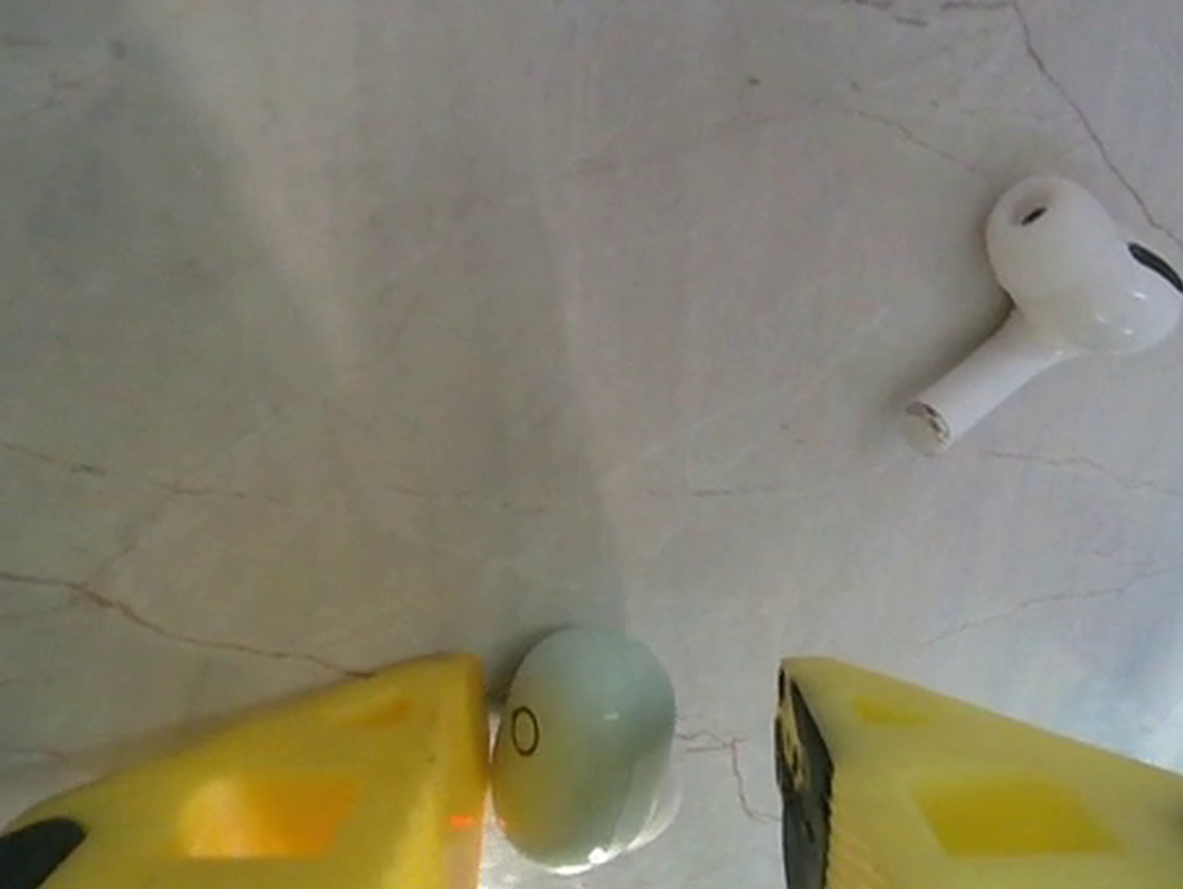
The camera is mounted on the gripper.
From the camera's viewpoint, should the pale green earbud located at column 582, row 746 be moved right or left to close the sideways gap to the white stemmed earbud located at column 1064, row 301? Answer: right
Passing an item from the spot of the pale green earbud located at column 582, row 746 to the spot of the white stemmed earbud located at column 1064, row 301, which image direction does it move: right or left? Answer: right
